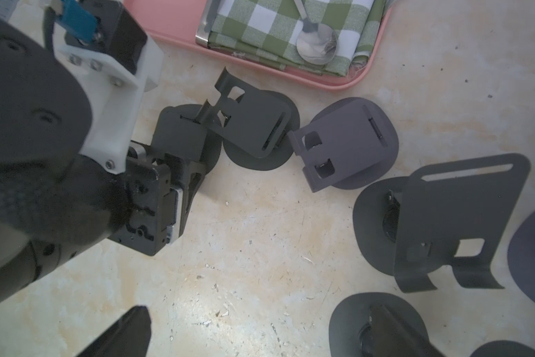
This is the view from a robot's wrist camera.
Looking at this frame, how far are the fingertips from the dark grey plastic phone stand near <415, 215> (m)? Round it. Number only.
0.10
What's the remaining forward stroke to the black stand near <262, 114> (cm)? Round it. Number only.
17
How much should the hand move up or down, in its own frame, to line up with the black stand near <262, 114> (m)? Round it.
0.04 up
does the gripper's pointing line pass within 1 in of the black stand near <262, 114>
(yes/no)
no
